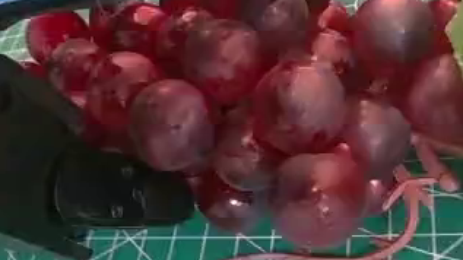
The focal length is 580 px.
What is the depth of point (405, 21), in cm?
12.1
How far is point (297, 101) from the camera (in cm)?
9.5
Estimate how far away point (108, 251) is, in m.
0.163
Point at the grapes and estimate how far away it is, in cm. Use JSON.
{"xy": [276, 94], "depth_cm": 9.6}
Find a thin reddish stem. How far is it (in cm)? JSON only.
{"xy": [392, 249], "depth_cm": 12.9}
